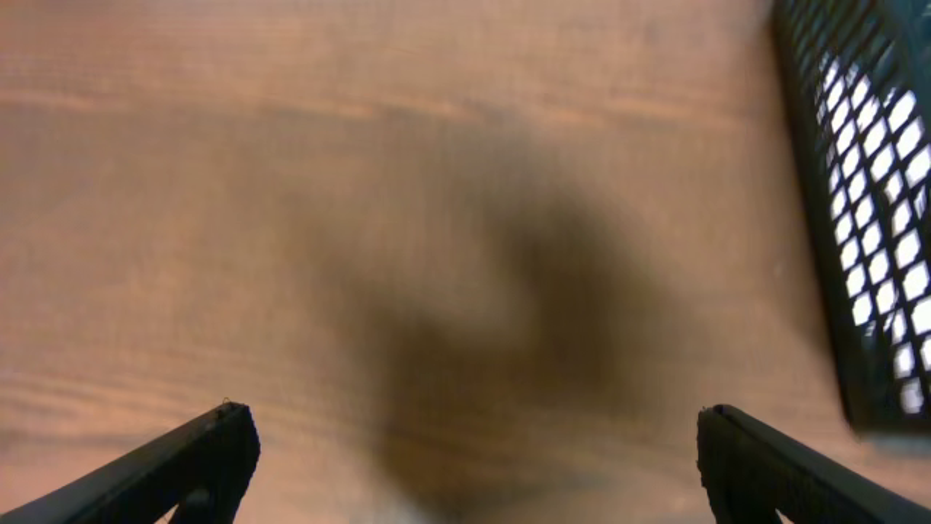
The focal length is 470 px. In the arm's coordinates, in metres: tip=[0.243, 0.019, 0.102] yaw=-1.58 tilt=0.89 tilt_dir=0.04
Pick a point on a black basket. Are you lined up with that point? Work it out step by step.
Black basket: pixel (851, 42)
Where the gripper would land, going straight down: (481, 456)
Error right in the picture ≈ 0.160 m
Error up in the picture ≈ 0.159 m
Picture right, in the arm's axes = (cos(yaw), sin(yaw)) = (cos(-1.58), sin(-1.58)) = (-0.009, -1.000)
Picture up, in the arm's axes = (-sin(yaw), cos(yaw)) = (1.000, -0.009)
Move = error right × picture right + error up × picture up = 0.160 × (-0.009, -1.000) + 0.159 × (1.000, -0.009) = (0.158, -0.161) m
Goal = tip + move = (0.243, 0.019) + (0.158, -0.161) = (0.401, -0.142) m
Distance to move = √(0.158² + (-0.161)²) = 0.226 m
Lined up (within 0.02 m)? 0.226 ≥ 0.02, so no
